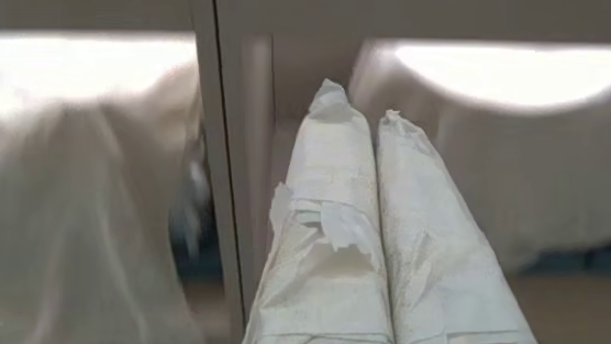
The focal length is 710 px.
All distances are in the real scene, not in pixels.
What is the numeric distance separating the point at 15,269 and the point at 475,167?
19.77 inches

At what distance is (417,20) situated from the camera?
0.49 metres

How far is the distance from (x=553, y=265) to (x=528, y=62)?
0.26 m

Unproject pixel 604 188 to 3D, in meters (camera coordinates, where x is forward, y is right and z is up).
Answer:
(0.744, 0.314, -0.018)

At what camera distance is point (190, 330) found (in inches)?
30.81

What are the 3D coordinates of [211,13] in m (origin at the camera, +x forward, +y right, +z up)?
(0.496, -0.065, 0.109)

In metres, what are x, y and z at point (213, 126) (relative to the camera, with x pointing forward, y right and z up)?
(0.570, -0.073, 0.035)

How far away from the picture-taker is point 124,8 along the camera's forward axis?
487 mm

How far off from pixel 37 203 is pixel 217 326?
23.2 centimetres

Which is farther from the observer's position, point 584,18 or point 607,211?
point 607,211

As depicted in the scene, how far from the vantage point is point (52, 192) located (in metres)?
0.74

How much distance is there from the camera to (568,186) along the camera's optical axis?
2.433 feet

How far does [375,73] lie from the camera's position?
759 millimetres

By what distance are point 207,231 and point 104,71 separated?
0.20 m

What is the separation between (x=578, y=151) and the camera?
0.71 m

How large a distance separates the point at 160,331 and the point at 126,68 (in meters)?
0.29

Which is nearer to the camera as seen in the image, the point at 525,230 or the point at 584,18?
the point at 584,18

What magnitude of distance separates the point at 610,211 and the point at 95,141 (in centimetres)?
54.7

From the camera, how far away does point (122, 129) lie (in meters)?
0.72

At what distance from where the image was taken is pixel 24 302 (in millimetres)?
779
